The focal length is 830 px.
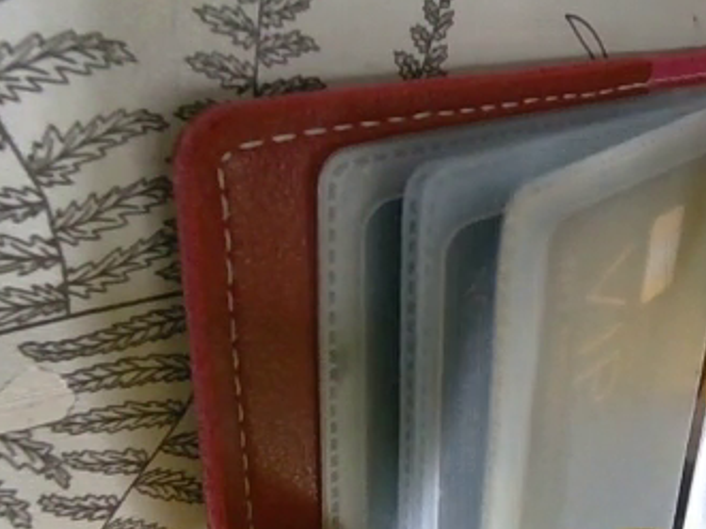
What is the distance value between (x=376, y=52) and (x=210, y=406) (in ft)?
0.122

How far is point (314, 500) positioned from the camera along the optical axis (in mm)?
89

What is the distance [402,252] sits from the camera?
0.083m

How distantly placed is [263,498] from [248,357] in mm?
16

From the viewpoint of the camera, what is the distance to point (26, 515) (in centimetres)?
8.0

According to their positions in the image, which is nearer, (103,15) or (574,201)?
(103,15)

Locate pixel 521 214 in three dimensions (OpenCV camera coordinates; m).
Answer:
(0.017, -0.005, 0.083)

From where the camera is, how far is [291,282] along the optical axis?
7.9 cm

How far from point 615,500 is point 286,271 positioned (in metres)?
0.069

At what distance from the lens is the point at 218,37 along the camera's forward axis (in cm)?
7.2

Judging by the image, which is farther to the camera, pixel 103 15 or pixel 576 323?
pixel 576 323

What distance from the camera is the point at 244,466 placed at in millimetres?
83

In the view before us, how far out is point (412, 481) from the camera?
0.300ft

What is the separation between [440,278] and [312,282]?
0.013 metres

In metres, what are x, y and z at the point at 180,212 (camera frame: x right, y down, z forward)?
(-0.014, -0.004, 0.073)

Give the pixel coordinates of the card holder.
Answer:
(254, 333)

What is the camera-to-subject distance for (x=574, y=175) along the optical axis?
0.284ft
